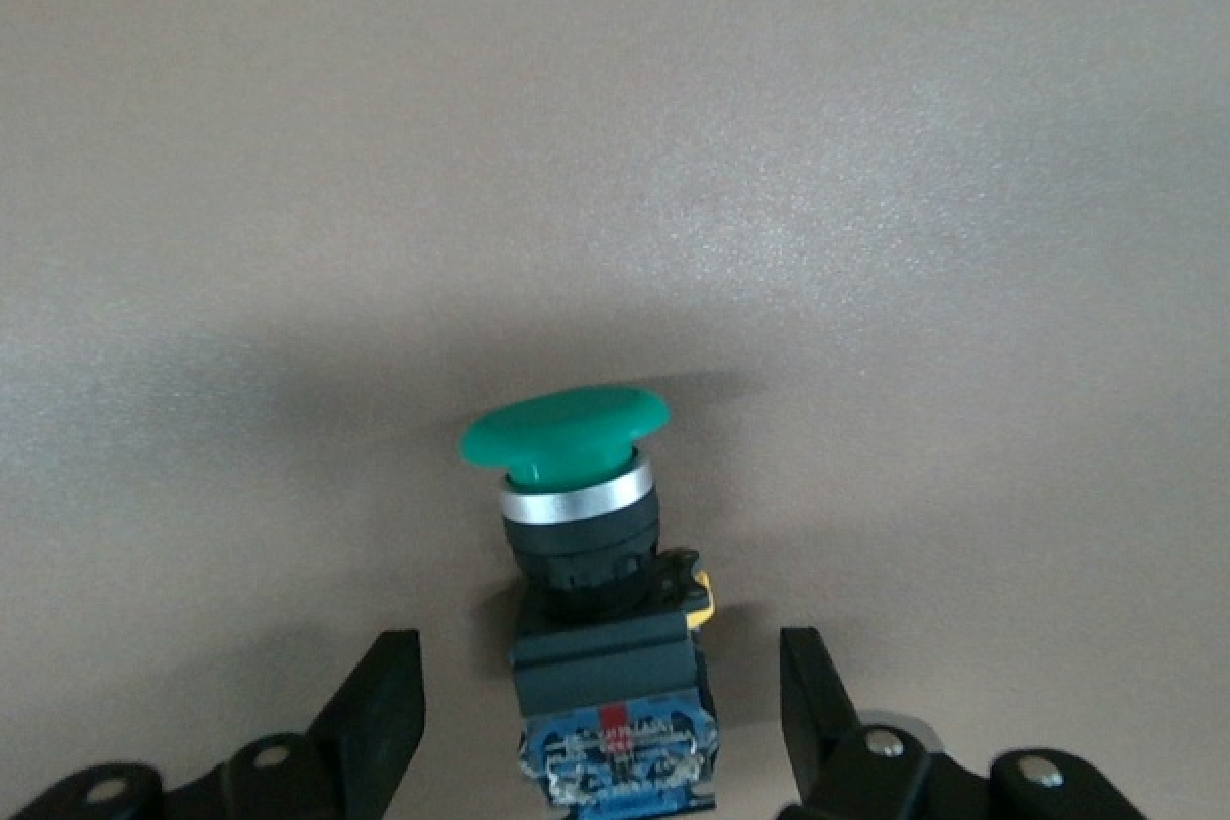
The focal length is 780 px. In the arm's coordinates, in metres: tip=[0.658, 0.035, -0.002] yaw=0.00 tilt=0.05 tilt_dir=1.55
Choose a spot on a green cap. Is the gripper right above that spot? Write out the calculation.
Green cap: pixel (558, 441)
Where the gripper would land: (599, 657)
Offset right in the image: about -0.006 m
Offset up in the image: about 0.049 m
Image right, in the arm's axes = (cos(yaw), sin(yaw)) = (cos(0.00), sin(0.00)) = (1.000, 0.000)
Image up, in the arm's axes = (-sin(yaw), cos(yaw)) = (0.000, 1.000)
Move = offset right * image right + offset up * image up = -0.006 * (1.000, 0.000) + 0.049 * (0.000, 1.000) = (-0.006, 0.049) m
Target = tip + move = (0.658, 0.035) + (-0.006, 0.049) = (0.652, 0.084) m
Distance to move = sqrt((-0.006)^2 + 0.049^2) = 0.049 m
Lined up (within 0.02 m)? 0.049 >= 0.02, so no
